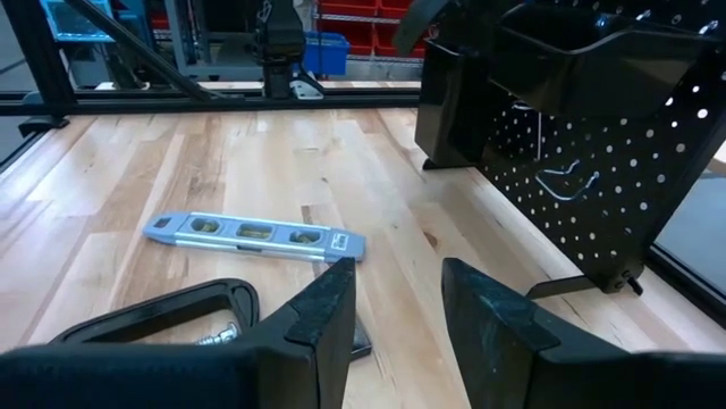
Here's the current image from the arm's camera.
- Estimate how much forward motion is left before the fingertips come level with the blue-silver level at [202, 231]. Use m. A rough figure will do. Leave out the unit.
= 0.25
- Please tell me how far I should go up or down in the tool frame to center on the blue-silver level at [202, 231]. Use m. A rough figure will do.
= 0.10 down
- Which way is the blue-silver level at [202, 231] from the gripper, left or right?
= left
